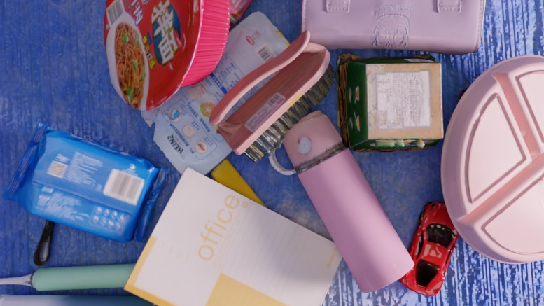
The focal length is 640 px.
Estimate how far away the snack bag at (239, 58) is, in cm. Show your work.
Edge pixels: (164, 155), (287, 39)
Physical size parallel to the image plane ≈ 19.2 cm
Size in pixels = √((287 − 164)² + (155 − 39)²) = 169 px
Depth = focal length × physical size ÷ size in pixels = 640 × 19.2 ÷ 169 = 72.7 cm
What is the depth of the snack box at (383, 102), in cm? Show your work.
Edge pixels: (337, 101), (442, 101)
Physical size parallel to the image plane ≈ 11.4 cm
Size in pixels = 442 − 337 = 105 px
Depth = focal length × physical size ÷ size in pixels = 640 × 11.4 ÷ 105 = 69.5 cm
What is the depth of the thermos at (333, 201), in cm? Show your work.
Edge pixels: (290, 128), (399, 279)
Physical size parallel to the image plane ≈ 20.6 cm
Size in pixels = √((399 − 290)² + (279 − 128)²) = 186 px
Depth = focal length × physical size ÷ size in pixels = 640 × 20.6 ÷ 186 = 70.9 cm
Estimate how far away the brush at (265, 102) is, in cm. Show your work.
Edge pixels: (223, 138), (329, 51)
Physical size parallel to the image plane ≈ 14.5 cm
Size in pixels = √((329 − 223)² + (138 − 51)²) = 137 px
Depth = focal length × physical size ÷ size in pixels = 640 × 14.5 ÷ 137 = 67.7 cm
